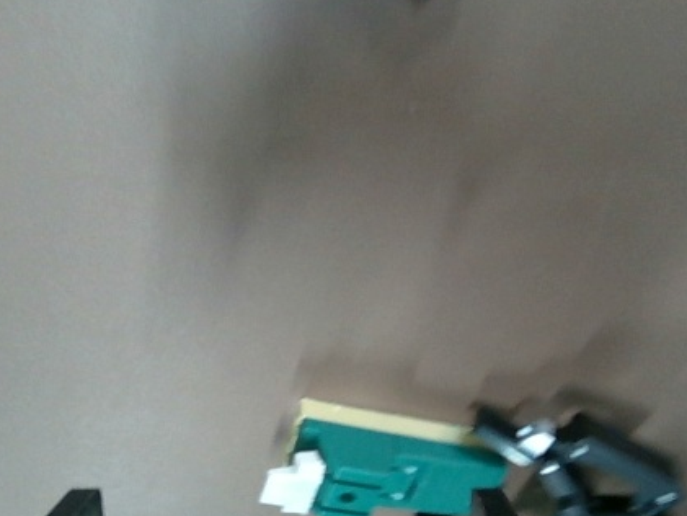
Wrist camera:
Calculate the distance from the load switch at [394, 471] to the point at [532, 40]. 0.219 meters.
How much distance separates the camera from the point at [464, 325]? 0.326 meters.
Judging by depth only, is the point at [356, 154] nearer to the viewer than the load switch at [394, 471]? Yes.
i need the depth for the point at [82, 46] 0.248 meters.
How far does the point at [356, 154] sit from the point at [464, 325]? 0.109 meters.
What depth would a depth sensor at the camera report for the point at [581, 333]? 0.333 meters.
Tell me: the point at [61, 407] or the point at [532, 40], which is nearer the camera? The point at [532, 40].
